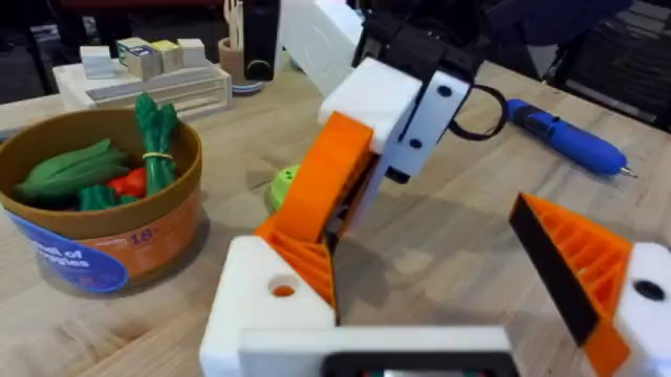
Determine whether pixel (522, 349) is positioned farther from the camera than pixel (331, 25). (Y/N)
Y
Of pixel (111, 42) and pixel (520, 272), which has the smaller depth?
Pixel (520, 272)
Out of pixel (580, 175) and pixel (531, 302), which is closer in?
Pixel (531, 302)
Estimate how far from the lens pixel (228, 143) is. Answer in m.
0.491 m
